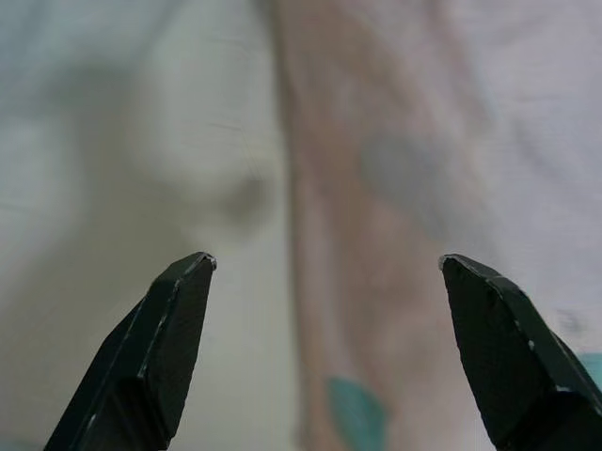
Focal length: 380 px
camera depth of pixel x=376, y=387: 21 centimetres.
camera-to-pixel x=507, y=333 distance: 8 centimetres.
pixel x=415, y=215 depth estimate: 18 centimetres.
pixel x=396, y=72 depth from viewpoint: 19 centimetres.
